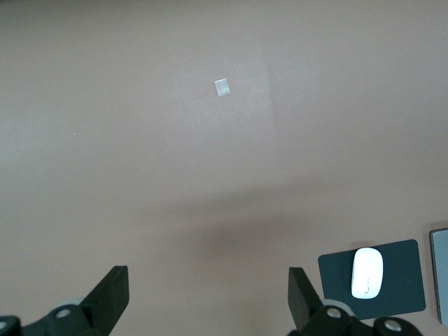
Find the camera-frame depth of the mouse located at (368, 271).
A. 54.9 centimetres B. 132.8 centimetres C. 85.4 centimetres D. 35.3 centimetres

A.

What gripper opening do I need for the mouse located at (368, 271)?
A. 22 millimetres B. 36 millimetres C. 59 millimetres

C.

